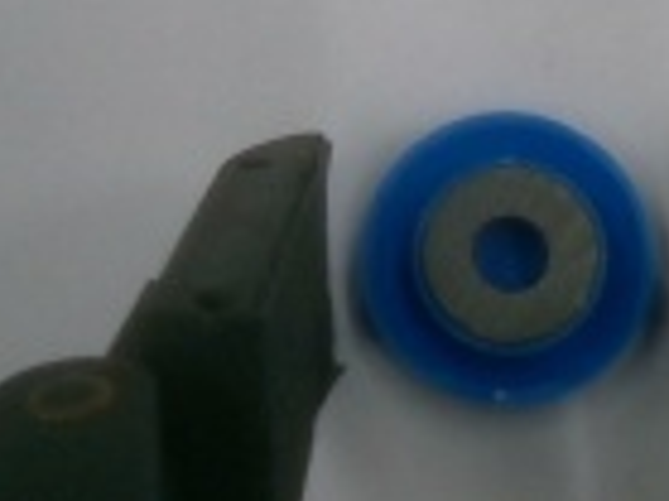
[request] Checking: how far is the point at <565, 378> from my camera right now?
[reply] Close to 103 mm.
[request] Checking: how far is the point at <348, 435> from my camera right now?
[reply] Close to 108 mm.
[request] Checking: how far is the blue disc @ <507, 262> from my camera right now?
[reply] Close to 105 mm.
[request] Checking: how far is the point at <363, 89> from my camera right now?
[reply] Close to 110 mm.
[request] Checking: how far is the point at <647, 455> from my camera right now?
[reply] Close to 105 mm.
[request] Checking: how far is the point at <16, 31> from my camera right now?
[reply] Close to 114 mm.
